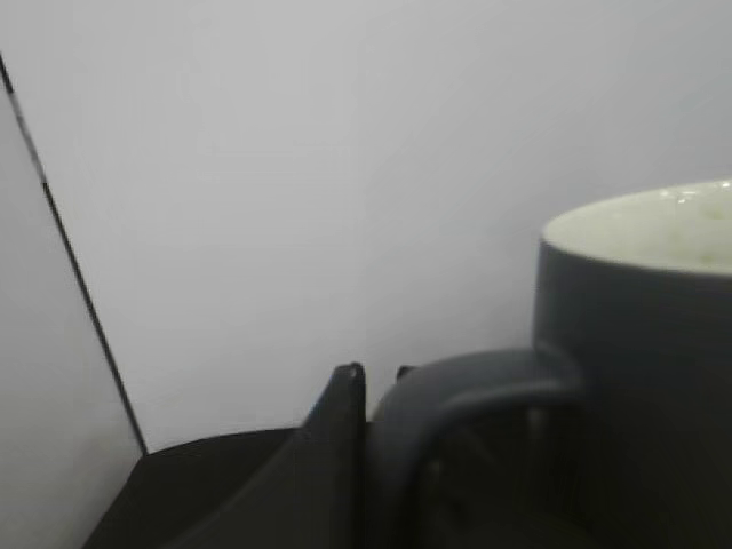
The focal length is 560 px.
Pixel 220,412 has a depth from the camera of 321 millimeters.
As for pixel 453,71 and pixel 44,240, the farther away is pixel 44,240.
Pixel 193,159 is at a depth of 277 millimeters.
Pixel 126,230 lies at roughly 295 millimeters from the camera.
